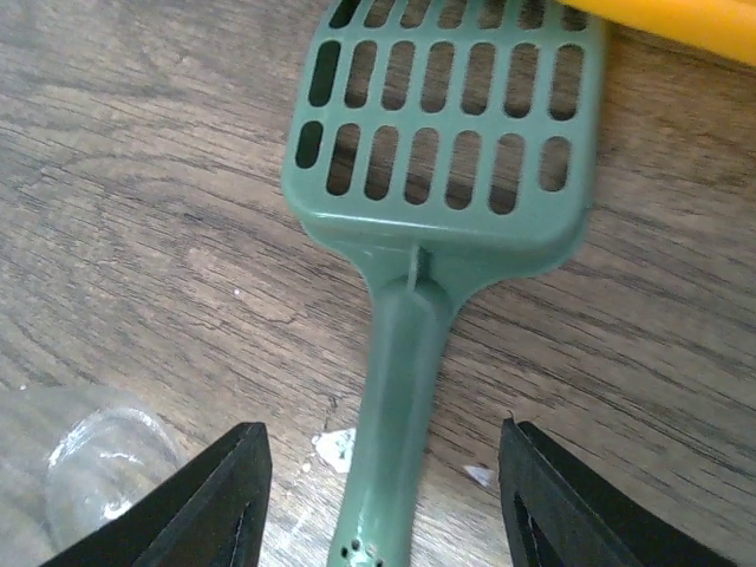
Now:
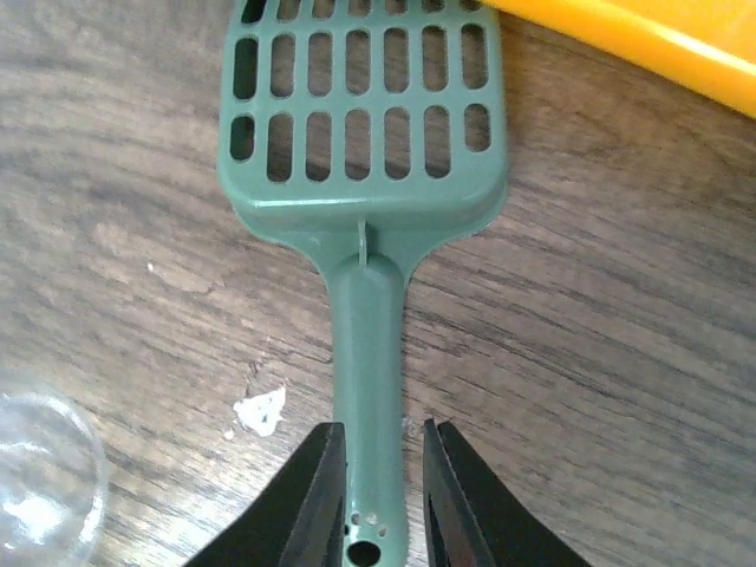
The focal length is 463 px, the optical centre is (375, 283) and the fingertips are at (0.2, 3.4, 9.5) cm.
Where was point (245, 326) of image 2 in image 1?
[325, 358]
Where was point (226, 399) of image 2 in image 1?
[304, 431]
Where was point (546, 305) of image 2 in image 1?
[658, 357]
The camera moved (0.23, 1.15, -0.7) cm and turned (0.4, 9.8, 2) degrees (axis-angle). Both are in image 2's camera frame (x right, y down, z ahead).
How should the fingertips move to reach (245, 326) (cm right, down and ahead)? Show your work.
Same point in image 1: (325, 358)
Lens distortion: small
Corrected for the turn = (325, 358) rotated by (-0.4, -9.8, -2) degrees = (245, 367)
Parallax in y = 367 − 326 = 41 px
Pixels from centre = 367 − 283 = 84 px
Depth = (focal length × move down − pixels from centre × move ahead) / parallax = (463 × 1.15 − 84 × (-0.7)) / 41 = (532.45 − (-58.8)) / 41 = 591.25 / 41 = 14.4 cm
Right of the camera = (x − centre x) × depth / focal length = (245 − 375) × 14.4 / 463 = -4.0 cm
Down from the camera = (y − centre y) × depth / focal length = (326 − 283) × 14.4 / 463 = 1.3 cm
Offset = (right, down, depth) − fingertips = (-4.0, 1.3, 14.4) − (0.2, 3.4, 9.5) = (-4.2, -2.1, 4.9) cm
If I closed now, would that point be between the fingertips? no
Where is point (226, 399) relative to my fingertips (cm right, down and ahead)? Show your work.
Same point in image 1: (304, 431)
Lens distortion: small
Corrected for the turn = (304, 431) rotated by (-0.4, -9.8, -2) degrees = (225, 445)
Parallax in y = 445 − 399 = 46 px
Pixels from centre = 445 − 283 = 162 px
Depth = (focal length × move down − pixels from centre × move ahead) / parallax = (463 × 1.15 − 162 × (-0.7)) / 46 = (532.45 − (-113.4)) / 46 = 645.85 / 46 = 14.0 cm
Right of the camera = (x − centre x) × depth / focal length = (226 − 375) × 14.0 / 463 = -4.5 cm
Down from the camera = (y − centre y) × depth / focal length = (399 − 283) × 14.0 / 463 = 3.5 cm
Offset = (right, down, depth) − fingertips = (-4.5, 3.5, 14.0) − (0.2, 3.4, 9.5) = (-4.7, 0.1, 4.5) cm
If I closed now, would that point be between the fingertips? no
